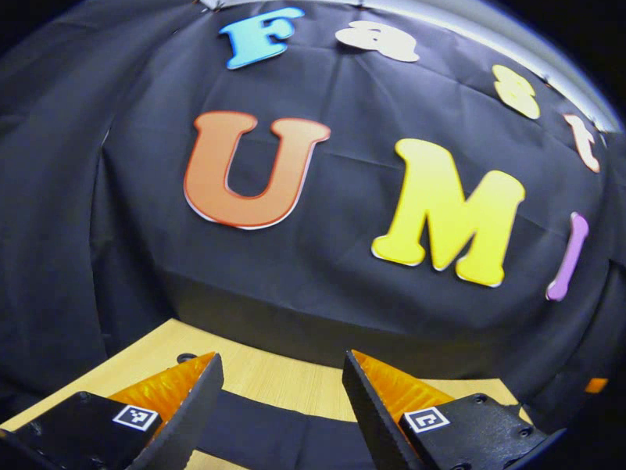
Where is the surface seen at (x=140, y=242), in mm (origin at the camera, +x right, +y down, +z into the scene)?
(-448, 13, 542)

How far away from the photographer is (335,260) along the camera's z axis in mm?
511

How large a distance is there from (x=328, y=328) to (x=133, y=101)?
2.929 feet

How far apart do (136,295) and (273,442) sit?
1.921ft

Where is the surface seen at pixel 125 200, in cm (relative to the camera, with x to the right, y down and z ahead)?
(-49.1, -11.8, 52.4)

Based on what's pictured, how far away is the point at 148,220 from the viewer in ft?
1.736

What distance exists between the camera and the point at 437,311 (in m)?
0.500

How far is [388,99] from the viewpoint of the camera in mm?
466

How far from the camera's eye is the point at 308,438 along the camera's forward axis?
313 mm

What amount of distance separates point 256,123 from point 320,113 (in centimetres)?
14.4

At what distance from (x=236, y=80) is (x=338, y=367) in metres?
0.895

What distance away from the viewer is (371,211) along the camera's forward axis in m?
0.499

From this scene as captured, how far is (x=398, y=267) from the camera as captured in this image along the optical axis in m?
0.501

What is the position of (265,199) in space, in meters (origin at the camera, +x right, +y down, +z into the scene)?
(-0.099, -0.088, 0.518)

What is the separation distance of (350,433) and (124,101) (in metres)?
1.131

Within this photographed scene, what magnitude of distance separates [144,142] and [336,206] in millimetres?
531

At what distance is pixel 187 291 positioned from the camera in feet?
1.822

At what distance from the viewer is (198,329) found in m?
0.608
